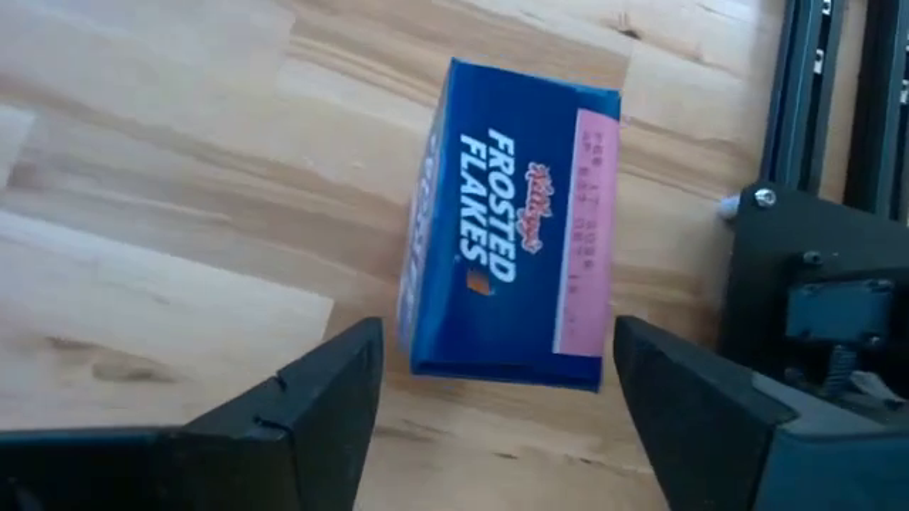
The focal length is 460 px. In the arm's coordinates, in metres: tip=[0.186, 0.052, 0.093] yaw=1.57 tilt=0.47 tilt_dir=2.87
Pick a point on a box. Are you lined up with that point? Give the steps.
Box: at (519, 220)
Going straight down, the gripper lands at: (508, 333)
Error right in the image ~ 0.001 m
Error up in the image ~ 0.025 m
Image right, in the arm's axes = (cos(yaw), sin(yaw)) = (cos(1.57), sin(1.57)) = (0.001, 1.000)
Image up, in the arm's axes = (-sin(yaw), cos(yaw)) = (-1.000, 0.001)
Move = error right * image right + error up * image up = 0.001 * (0.001, 1.000) + 0.025 * (-1.000, 0.001) = (-0.025, 0.001) m
Target = tip + move = (0.186, 0.052) + (-0.025, 0.001) = (0.161, 0.053) m
Length of the move = sqrt((-0.025)**2 + 0.001**2) = 0.025 m
Lined up (within 0.02 m)? 0.025 >= 0.02, so no
